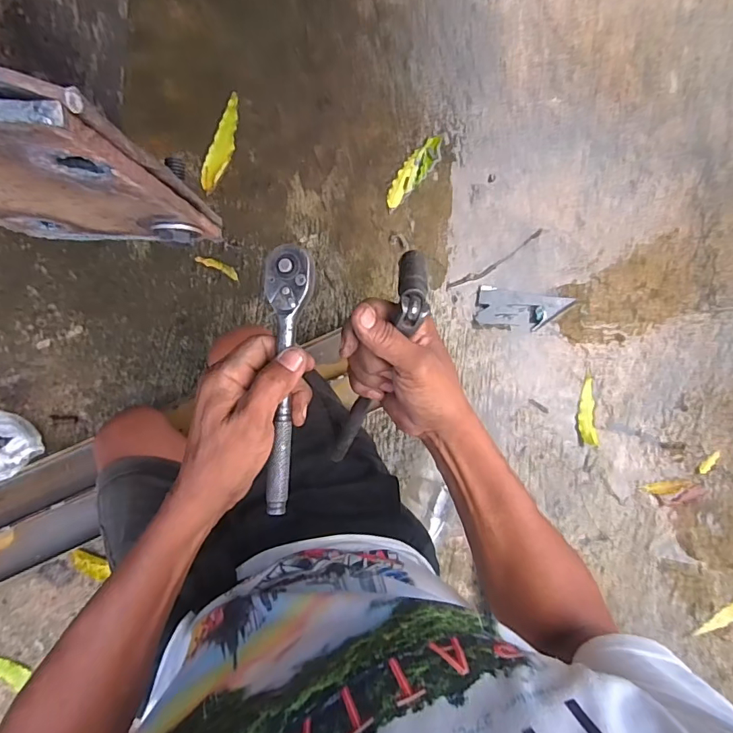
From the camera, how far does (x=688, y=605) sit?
0.805 meters

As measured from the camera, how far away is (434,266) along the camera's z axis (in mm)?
892

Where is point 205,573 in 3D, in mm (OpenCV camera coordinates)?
(-176, 228, 496)

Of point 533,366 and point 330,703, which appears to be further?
point 533,366

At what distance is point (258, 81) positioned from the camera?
35.48 inches

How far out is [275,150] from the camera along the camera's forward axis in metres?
0.880

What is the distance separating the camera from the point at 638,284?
0.917 meters

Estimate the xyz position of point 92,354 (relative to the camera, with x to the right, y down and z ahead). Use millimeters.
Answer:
(-464, -20, 786)

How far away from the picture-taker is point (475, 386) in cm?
86.3

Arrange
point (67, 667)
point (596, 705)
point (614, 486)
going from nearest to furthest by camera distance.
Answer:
point (596, 705)
point (67, 667)
point (614, 486)

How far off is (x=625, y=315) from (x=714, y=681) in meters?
0.642

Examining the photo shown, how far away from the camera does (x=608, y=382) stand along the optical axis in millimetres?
878

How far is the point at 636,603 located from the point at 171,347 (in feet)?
3.022

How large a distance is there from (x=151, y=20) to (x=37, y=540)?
3.063 ft

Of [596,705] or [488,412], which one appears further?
[488,412]

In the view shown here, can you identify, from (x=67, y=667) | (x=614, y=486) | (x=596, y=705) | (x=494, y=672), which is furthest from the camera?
(x=614, y=486)

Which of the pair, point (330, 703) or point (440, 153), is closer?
point (330, 703)

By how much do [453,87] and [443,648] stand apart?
98.0 cm

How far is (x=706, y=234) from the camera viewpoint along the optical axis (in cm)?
95.2

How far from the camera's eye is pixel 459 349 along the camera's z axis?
0.868 metres

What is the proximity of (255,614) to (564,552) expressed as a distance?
0.837ft

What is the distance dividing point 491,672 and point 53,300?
2.821ft

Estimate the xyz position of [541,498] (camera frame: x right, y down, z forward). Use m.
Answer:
(0.315, 0.240, 0.840)
